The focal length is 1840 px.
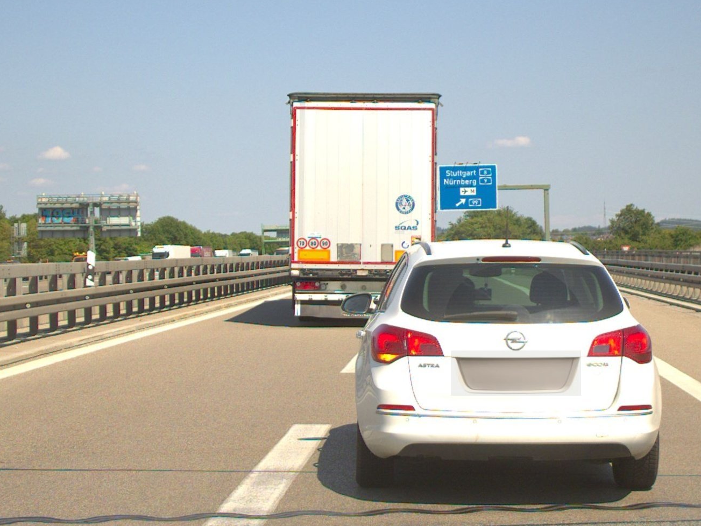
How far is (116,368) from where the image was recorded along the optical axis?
69.3ft

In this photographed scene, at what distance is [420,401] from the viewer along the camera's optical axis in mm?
9873

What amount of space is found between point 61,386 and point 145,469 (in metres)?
6.72

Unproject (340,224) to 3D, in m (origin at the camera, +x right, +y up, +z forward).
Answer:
(-0.18, 0.65, 31.50)

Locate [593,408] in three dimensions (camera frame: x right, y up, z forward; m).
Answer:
(1.24, -0.74, 9.42)

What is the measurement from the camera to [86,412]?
1586 cm

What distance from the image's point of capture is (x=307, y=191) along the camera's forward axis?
31.3 meters

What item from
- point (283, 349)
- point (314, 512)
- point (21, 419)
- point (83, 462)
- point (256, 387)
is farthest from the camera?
point (283, 349)

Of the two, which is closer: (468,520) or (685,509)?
(468,520)

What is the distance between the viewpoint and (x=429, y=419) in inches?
372

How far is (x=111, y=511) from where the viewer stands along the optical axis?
10.2 meters

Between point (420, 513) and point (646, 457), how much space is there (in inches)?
51.5

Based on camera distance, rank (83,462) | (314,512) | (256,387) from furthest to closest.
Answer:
1. (256,387)
2. (83,462)
3. (314,512)

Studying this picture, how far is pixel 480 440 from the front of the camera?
9342 mm

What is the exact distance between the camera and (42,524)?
9.81 m

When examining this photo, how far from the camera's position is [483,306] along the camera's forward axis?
9.55 m

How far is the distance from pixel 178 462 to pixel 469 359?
3.49 metres

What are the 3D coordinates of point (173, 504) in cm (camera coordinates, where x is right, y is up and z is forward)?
(-102, -137, 1059)

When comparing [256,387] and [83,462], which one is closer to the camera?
[83,462]

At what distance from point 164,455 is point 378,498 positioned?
10.4ft

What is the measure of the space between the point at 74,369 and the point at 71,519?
11243mm

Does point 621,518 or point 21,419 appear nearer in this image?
point 621,518

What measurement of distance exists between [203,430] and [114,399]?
2995 millimetres
